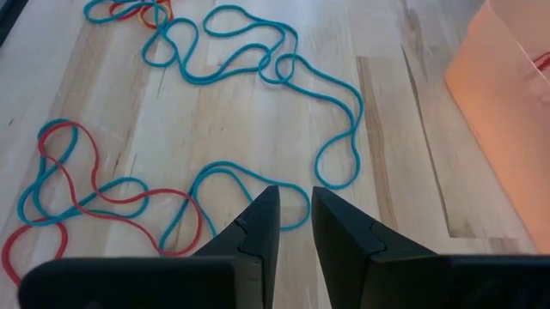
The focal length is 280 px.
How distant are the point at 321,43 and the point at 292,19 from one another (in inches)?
1.59

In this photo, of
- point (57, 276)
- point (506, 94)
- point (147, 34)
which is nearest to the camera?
point (57, 276)

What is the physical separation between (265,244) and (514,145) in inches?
7.66

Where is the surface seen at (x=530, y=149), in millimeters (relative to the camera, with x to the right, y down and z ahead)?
(155, -2, 167)

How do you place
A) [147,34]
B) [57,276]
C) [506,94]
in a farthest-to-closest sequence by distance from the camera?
1. [147,34]
2. [506,94]
3. [57,276]

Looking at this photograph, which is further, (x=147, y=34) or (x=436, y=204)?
(x=147, y=34)

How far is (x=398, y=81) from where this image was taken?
235mm

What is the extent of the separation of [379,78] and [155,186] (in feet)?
0.64

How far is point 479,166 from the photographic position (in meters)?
0.20

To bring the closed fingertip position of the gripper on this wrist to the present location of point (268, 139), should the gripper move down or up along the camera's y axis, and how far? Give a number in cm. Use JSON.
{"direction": "up", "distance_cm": 2.8}

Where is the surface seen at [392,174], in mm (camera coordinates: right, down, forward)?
(85, 16, 198)

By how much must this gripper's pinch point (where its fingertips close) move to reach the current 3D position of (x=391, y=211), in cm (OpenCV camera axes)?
(6.9, 2.1, 7.8)

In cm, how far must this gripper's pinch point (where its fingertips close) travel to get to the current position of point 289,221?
7.9

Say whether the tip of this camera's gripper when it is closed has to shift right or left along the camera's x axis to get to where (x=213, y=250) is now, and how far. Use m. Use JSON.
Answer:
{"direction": "left", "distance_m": 0.023}

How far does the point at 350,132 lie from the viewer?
21.2cm

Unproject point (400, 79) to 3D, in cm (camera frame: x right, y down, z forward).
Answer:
(10.8, -6.2, 23.6)

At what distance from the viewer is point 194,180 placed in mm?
193

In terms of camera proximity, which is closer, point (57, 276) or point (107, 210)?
point (57, 276)

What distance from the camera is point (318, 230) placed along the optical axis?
0.310 feet

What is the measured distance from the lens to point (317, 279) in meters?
0.17

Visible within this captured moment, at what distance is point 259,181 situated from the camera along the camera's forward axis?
19.6 cm

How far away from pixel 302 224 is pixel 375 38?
0.18 metres

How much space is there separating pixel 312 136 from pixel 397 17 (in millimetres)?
160

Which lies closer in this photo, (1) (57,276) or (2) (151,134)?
(1) (57,276)

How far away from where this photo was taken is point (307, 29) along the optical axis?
260 mm

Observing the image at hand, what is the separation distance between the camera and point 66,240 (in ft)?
0.58
